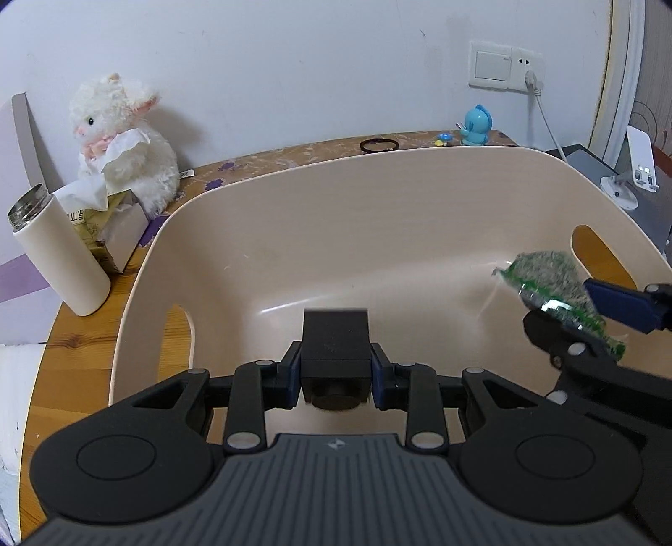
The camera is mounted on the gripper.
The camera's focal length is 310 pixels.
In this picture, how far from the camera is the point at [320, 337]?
About 13.9 cm
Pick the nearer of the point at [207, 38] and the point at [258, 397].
The point at [258, 397]
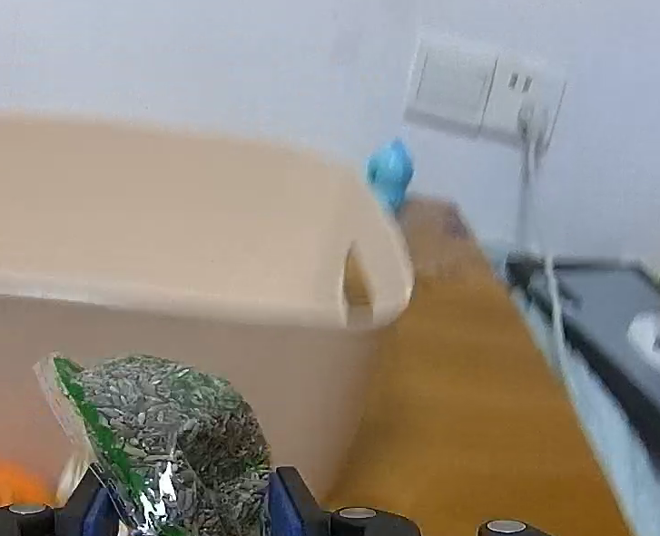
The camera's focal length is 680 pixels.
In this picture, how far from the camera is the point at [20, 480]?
About 21.5 cm
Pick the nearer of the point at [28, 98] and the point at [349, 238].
The point at [349, 238]
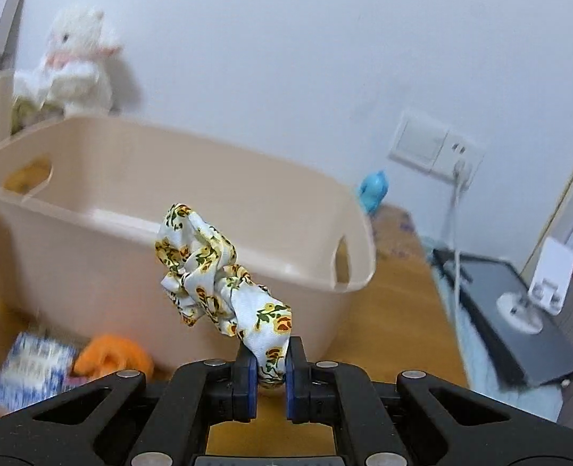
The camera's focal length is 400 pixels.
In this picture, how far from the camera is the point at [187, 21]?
About 60.0 cm
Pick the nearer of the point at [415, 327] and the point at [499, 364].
The point at [415, 327]
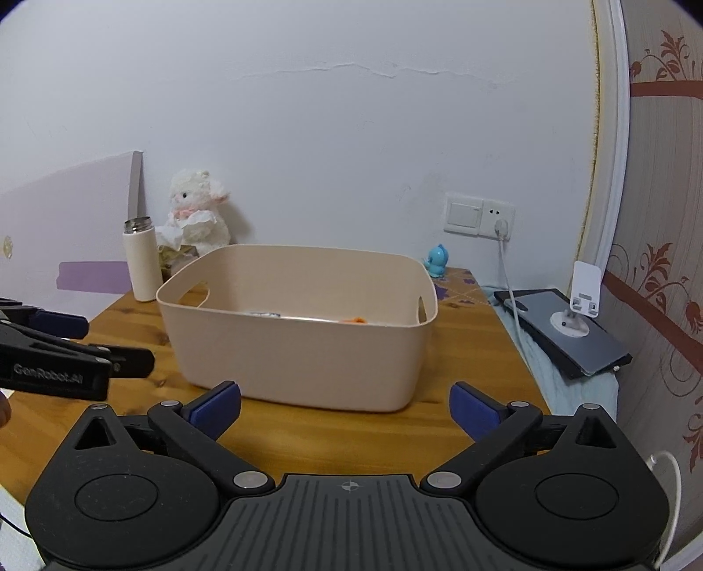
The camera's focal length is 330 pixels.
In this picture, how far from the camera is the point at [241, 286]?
About 47.2 cm
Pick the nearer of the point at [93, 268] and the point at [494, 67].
The point at [494, 67]
